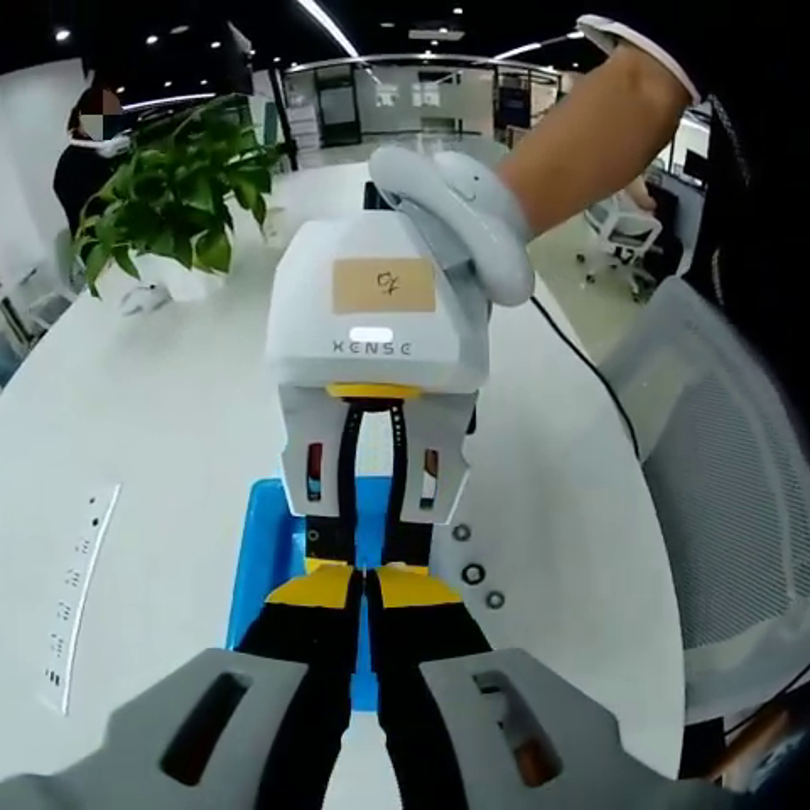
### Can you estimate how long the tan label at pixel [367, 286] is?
2.6 centimeters.

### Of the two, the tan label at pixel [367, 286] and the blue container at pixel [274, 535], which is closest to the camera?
The tan label.

